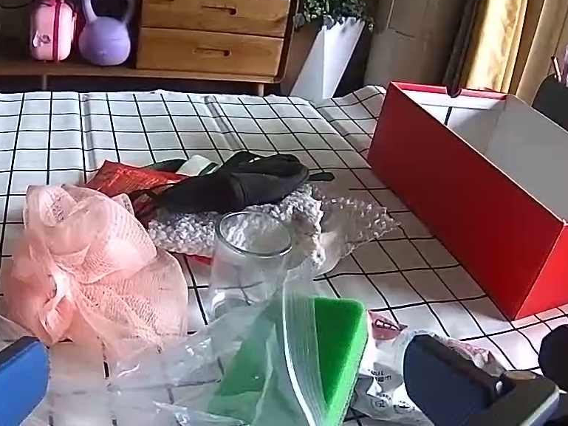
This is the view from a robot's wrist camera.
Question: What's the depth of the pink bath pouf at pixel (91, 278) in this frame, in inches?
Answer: 13 inches

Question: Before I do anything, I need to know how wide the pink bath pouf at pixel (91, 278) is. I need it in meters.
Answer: 0.12 meters

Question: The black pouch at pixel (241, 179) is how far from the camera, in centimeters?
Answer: 37 centimeters

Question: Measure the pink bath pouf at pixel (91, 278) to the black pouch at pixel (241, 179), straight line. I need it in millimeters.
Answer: 117 millimeters

